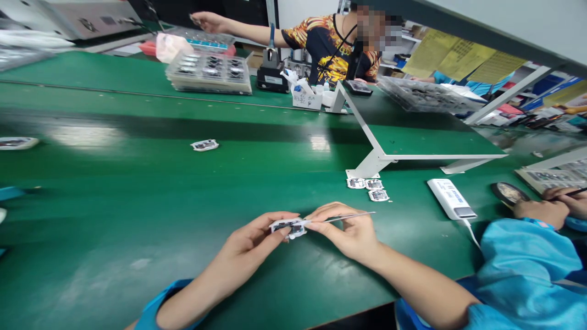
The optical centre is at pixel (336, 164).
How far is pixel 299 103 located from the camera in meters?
0.574

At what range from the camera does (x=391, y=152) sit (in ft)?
0.966

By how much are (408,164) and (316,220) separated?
1.419 feet

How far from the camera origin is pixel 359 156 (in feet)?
1.455

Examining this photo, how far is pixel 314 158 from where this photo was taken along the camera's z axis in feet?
1.364

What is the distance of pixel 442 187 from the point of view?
0.418m

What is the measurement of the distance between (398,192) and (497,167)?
0.579 meters

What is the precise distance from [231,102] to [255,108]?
0.086 meters

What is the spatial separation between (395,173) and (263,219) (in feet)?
1.255

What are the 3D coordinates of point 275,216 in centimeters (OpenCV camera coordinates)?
(-8.8, 10.0, 21.1)

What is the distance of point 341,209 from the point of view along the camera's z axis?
0.201 metres

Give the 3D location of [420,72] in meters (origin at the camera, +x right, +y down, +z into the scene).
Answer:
(0.296, -0.429, 0.509)

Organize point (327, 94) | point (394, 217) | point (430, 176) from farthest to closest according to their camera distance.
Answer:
point (327, 94)
point (430, 176)
point (394, 217)

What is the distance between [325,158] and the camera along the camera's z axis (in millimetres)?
424

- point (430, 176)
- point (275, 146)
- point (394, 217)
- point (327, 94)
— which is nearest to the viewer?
point (394, 217)

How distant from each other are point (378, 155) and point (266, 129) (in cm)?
37.5

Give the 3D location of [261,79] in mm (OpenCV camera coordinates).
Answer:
(-304, -463, 591)

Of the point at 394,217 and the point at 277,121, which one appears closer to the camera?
the point at 394,217

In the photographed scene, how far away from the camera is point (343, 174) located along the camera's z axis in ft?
1.300

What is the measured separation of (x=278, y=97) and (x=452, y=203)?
77.8 cm

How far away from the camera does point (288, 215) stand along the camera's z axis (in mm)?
221

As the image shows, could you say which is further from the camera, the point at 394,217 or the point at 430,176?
the point at 430,176
